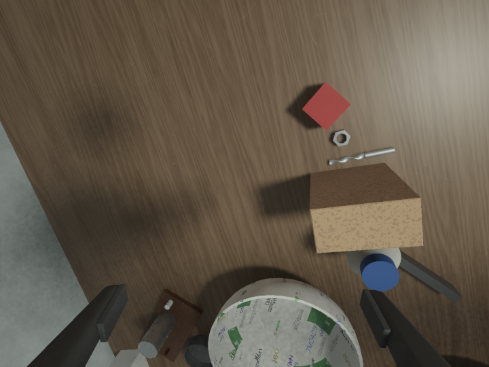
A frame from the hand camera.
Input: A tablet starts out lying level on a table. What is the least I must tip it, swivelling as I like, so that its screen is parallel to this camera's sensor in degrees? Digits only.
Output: 21
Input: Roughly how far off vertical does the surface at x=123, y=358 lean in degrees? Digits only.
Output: 0
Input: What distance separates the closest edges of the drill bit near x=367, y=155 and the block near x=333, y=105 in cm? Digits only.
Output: 3.7
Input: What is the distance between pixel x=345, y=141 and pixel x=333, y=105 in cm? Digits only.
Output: 5.1
